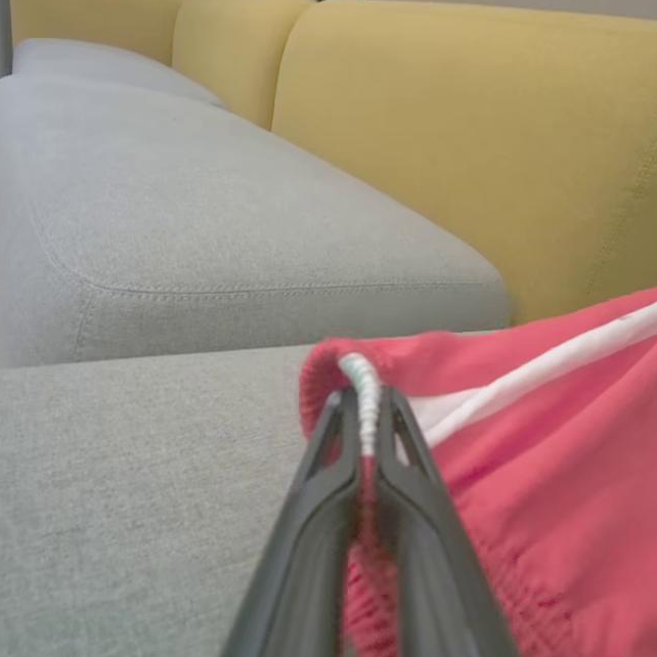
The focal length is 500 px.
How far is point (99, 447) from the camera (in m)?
0.182
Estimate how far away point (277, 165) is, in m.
0.732
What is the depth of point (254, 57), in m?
1.447
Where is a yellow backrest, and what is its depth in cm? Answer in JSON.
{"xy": [566, 132], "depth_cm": 64.6}
